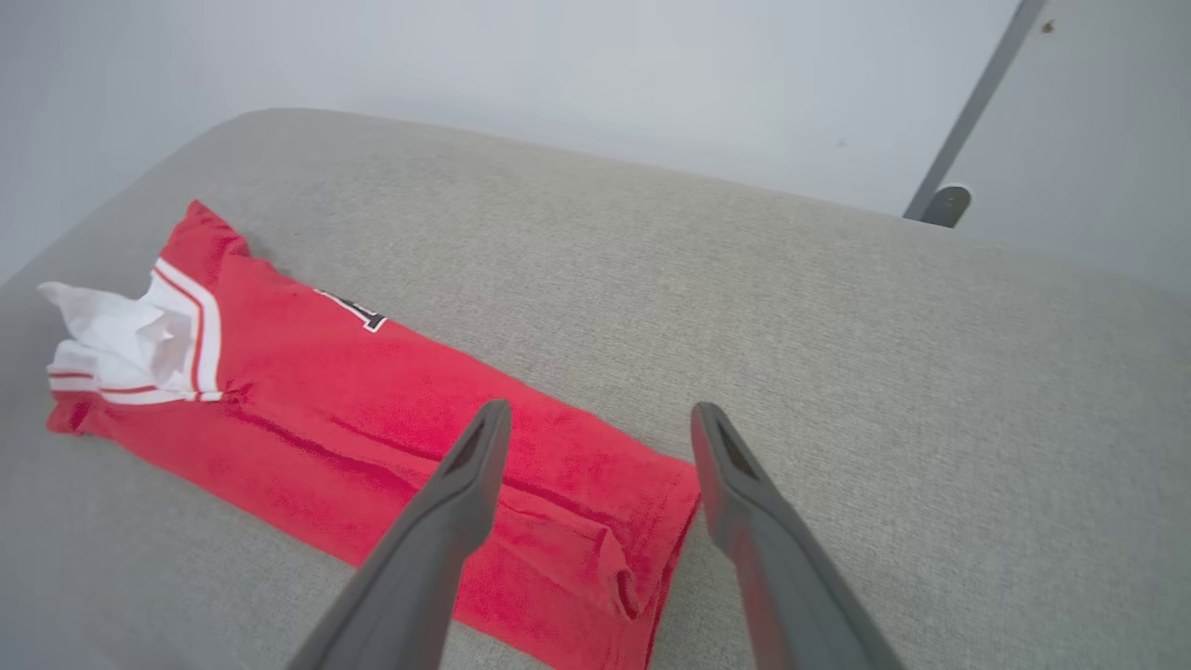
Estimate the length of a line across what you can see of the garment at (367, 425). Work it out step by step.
True span ≈ 13.7 cm
Endpoints: (312, 544), (412, 331)
Span in pixels = √((412 - 312)² + (544 - 331)²) = 235 px
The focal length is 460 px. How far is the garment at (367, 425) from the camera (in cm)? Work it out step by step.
Depth = focal length · true span / span in pixels = 460 · 13.7 / 235 = 26.8 cm
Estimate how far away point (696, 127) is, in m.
0.583
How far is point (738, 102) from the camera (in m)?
0.541
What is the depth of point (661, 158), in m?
0.635
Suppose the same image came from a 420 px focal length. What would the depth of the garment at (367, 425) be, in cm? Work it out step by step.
Depth = focal length · true span / span in pixels = 420 · 13.7 / 235 = 24.5 cm
